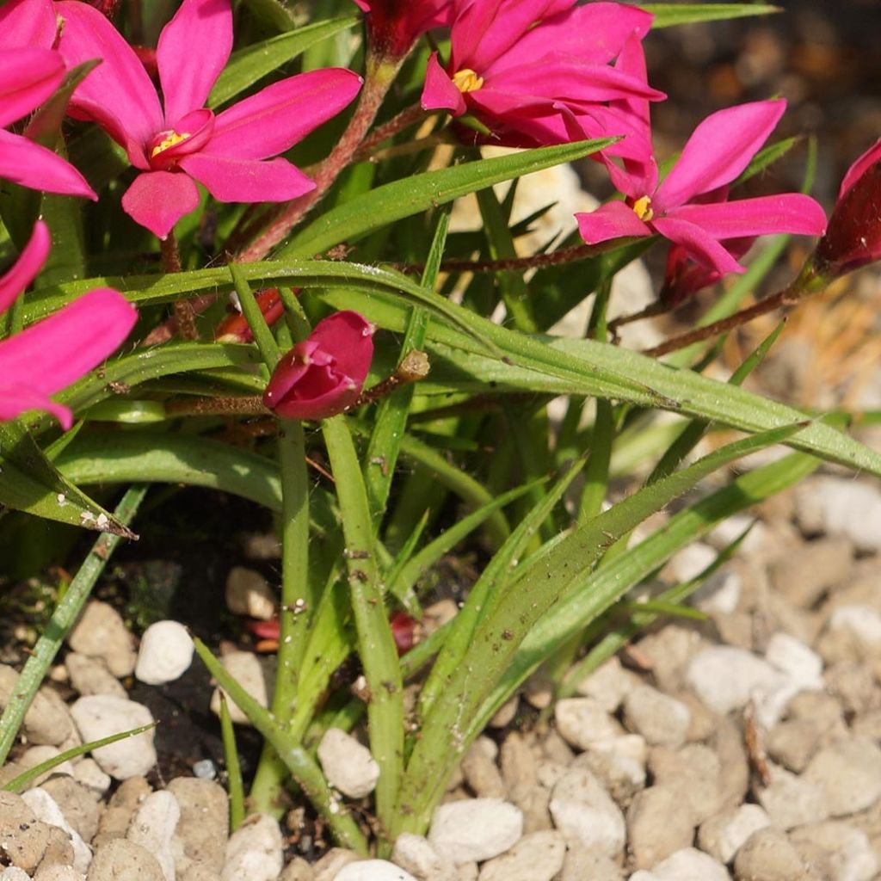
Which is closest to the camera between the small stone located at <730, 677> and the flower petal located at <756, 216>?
the flower petal
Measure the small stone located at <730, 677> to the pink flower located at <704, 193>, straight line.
3 inches
